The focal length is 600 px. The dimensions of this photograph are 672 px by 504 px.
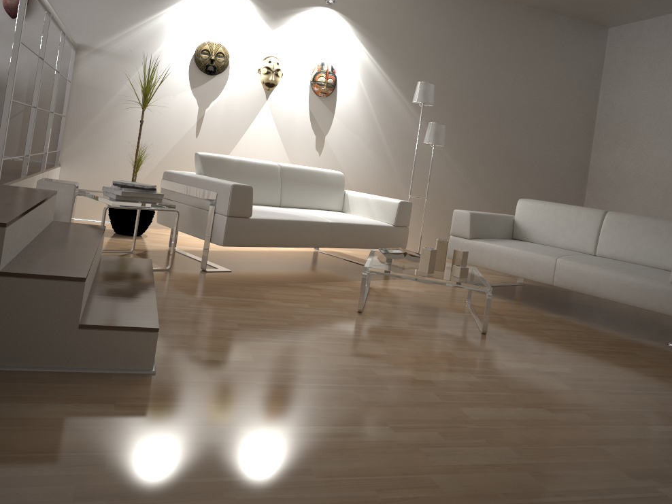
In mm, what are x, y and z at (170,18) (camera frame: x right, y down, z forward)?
(-1483, -2074, 5071)

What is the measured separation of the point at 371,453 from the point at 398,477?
0.13m

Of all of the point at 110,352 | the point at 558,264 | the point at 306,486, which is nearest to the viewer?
the point at 306,486

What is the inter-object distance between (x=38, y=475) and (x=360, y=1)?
5171 millimetres

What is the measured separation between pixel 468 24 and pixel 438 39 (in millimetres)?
399

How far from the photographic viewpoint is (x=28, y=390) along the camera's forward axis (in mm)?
1818

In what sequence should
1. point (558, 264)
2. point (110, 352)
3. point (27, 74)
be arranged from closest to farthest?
point (110, 352), point (558, 264), point (27, 74)

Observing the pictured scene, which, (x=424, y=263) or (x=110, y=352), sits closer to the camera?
(x=110, y=352)

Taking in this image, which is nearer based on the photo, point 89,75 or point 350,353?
point 350,353

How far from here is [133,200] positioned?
352 cm

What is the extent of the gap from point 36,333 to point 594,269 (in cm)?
325

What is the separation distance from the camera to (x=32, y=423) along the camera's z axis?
5.36ft

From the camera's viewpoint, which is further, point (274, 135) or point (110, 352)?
point (274, 135)

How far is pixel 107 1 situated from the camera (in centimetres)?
489

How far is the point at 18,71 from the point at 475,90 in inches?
171

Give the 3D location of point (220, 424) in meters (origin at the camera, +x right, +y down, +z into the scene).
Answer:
(-0.33, 0.48, 1.79)

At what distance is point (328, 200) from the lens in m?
5.04

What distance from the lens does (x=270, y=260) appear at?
4.55m

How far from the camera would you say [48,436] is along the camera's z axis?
1.58m

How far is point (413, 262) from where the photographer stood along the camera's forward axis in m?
3.79

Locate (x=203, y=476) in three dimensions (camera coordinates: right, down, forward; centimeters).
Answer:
(-31, 52, 151)

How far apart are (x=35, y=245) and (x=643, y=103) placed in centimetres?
593

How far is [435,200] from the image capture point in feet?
20.4
